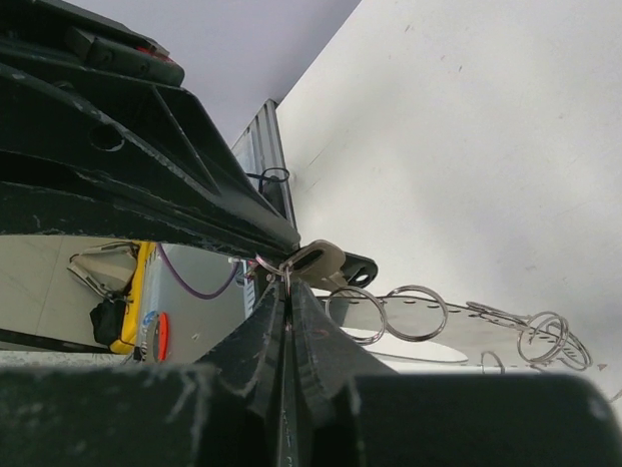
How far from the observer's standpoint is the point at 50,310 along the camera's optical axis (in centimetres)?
265.2

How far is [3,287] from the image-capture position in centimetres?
255.0

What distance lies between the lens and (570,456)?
0.030m

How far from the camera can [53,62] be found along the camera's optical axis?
0.119 metres

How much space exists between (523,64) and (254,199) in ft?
1.057

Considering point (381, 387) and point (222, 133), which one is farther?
point (222, 133)

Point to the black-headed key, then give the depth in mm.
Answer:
[352,266], 177 mm

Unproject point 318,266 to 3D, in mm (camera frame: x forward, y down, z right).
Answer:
(167, 13, 2)

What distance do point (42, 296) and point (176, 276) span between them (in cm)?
229.5

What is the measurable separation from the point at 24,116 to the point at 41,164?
1.8 centimetres

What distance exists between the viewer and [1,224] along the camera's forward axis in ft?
0.392

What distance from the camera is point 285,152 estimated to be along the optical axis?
2.262 feet

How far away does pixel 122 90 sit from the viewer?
14.7cm

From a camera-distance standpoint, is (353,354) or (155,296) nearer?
(353,354)

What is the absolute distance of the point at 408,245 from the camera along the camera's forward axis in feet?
1.373

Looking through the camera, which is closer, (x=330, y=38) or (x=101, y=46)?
(x=101, y=46)

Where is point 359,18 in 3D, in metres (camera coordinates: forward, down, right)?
(0.647, -0.319, 0.071)

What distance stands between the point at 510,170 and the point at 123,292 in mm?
2789
